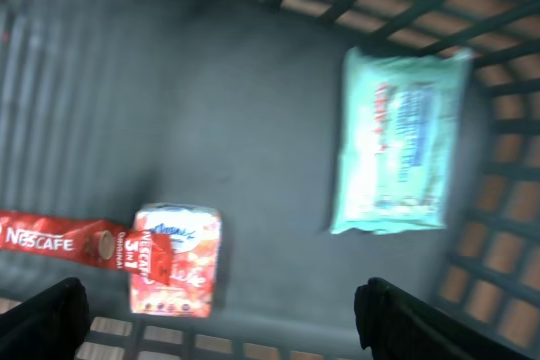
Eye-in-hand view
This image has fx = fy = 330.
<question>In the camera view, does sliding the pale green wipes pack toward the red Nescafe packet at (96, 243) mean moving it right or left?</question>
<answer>left</answer>
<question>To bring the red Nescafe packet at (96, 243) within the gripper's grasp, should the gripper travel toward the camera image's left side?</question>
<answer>yes</answer>
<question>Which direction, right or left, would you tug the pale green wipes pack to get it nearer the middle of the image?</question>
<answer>left</answer>
